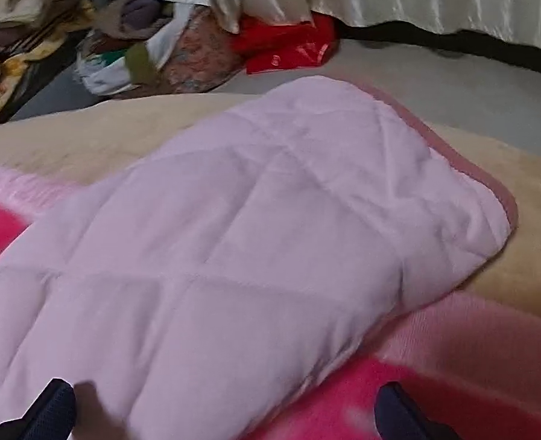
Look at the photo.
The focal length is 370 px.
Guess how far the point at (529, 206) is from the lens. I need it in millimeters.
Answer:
approx. 138 millimeters
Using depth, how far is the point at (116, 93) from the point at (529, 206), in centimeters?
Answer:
approx. 124.9 centimeters
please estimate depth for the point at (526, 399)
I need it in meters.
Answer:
approx. 0.085 meters
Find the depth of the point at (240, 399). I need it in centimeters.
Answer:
approx. 9.0 centimeters
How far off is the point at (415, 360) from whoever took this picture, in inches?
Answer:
approx. 4.1 inches
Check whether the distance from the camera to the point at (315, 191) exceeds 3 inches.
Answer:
yes
